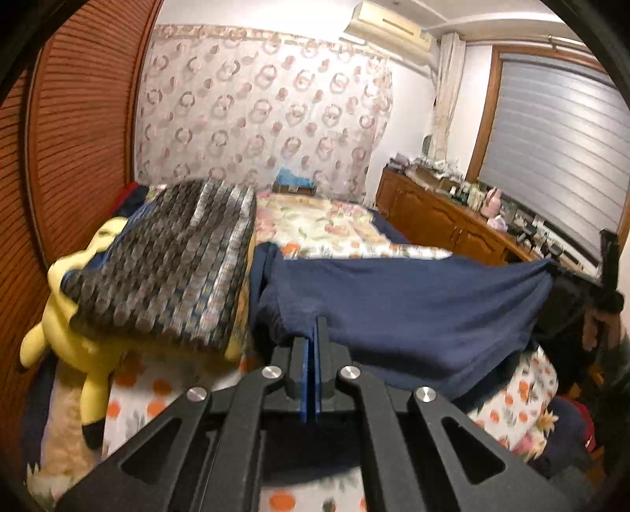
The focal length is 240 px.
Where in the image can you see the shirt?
(394, 307)

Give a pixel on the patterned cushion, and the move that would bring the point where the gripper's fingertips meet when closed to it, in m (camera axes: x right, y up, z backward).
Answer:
[173,256], offset (-0.148, 0.040, -0.100)

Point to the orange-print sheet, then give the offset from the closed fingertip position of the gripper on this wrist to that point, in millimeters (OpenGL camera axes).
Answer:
(130, 398), offset (-173, -96, -23)

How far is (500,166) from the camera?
144.5 centimetres

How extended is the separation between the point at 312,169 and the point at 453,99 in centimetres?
159.0

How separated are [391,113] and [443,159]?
676 mm

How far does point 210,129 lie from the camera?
1693 mm

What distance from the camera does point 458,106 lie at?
1.65 m

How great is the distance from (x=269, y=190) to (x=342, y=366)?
2.22 m

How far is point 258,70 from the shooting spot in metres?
1.51

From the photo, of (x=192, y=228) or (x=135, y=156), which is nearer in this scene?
(x=192, y=228)

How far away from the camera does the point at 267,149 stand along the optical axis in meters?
1.94

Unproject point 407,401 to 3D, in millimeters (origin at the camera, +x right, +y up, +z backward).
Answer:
(31, -45, -64)

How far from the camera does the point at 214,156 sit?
183.3cm

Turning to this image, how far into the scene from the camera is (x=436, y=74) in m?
1.72

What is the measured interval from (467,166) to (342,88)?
4.335 ft

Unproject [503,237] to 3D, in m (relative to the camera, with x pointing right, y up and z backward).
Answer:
(1.188, 0.152, -1.145)

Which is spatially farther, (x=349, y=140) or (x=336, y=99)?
(x=349, y=140)

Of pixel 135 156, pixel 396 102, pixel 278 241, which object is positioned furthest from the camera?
pixel 396 102

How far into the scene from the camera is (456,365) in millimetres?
167
